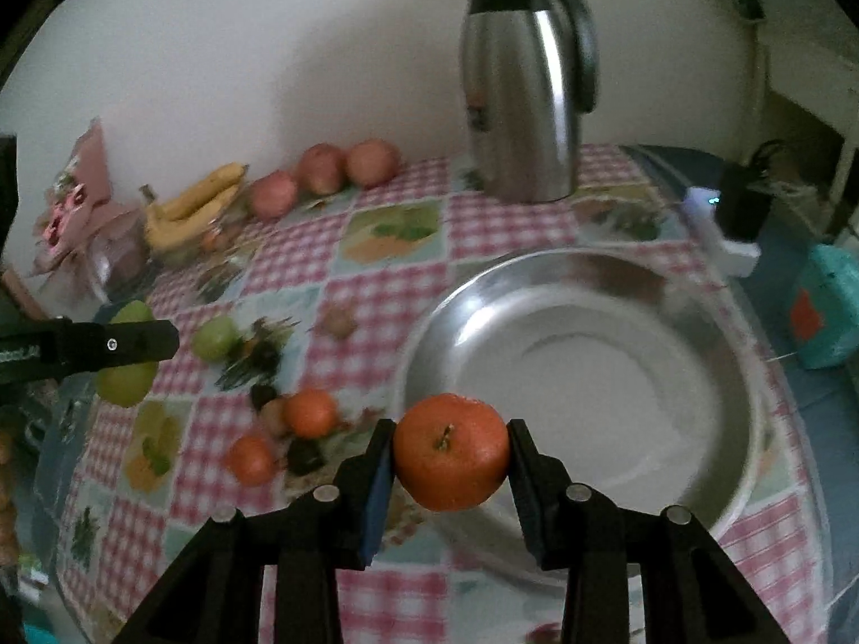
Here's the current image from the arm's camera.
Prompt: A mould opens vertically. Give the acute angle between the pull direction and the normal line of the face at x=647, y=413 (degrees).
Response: 2°

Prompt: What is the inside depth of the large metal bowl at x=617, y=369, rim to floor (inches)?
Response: 1.2 inches

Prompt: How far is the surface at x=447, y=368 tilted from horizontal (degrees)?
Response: 40°

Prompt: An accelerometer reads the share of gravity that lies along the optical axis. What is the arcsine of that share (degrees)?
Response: 49°

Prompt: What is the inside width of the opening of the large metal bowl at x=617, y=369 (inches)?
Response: 8.4 inches

